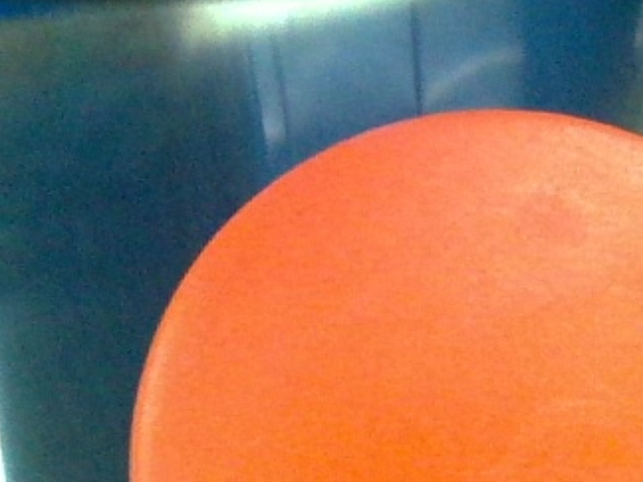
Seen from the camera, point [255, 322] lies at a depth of 2.7 in.
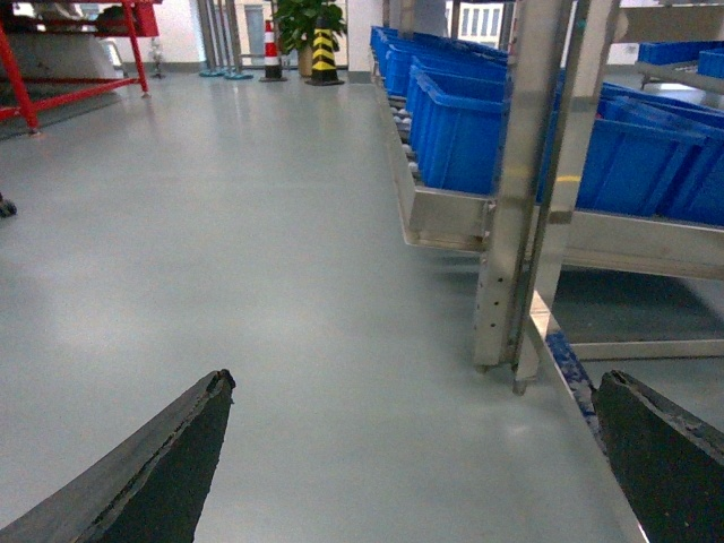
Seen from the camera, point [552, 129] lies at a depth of 26.5 in.
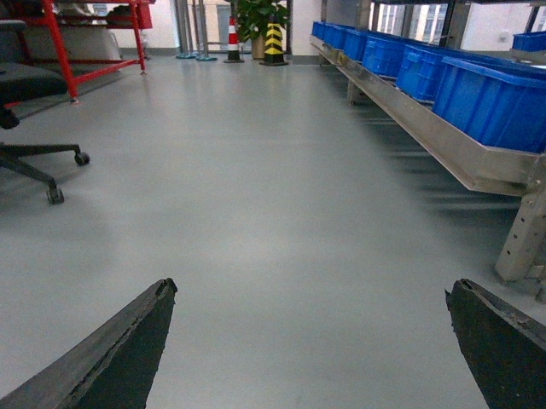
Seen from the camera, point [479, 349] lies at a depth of 3.4 in.
